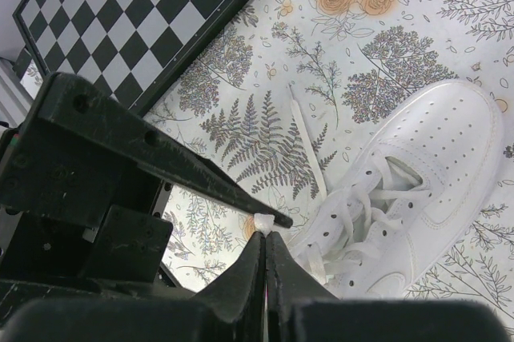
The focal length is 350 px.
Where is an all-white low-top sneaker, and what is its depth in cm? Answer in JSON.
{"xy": [393, 217], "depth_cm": 22.4}
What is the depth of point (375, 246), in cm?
21.9
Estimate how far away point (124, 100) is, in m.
0.41
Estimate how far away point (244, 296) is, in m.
0.08
